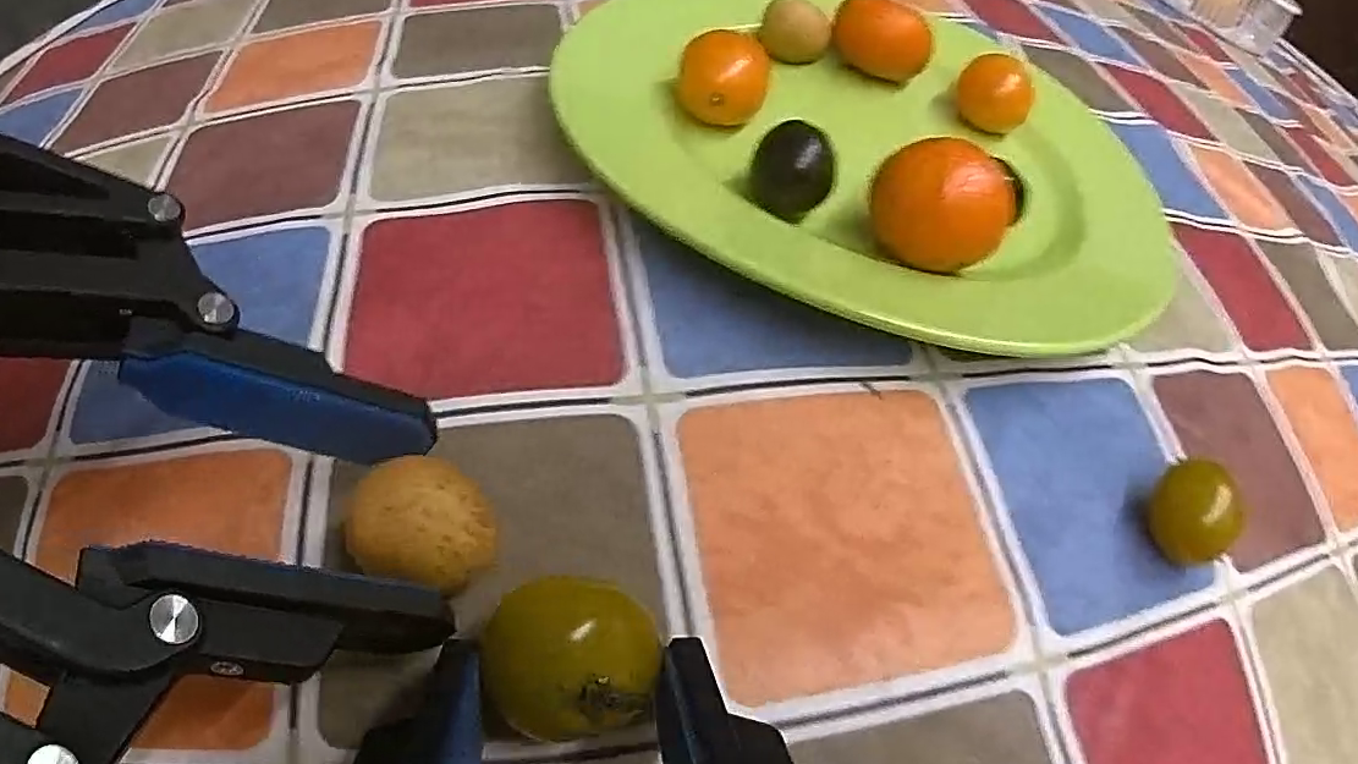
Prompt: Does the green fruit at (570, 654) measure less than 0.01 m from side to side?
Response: no

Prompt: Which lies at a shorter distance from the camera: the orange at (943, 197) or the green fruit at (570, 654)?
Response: the green fruit

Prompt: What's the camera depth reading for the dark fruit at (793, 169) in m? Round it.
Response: 0.18 m

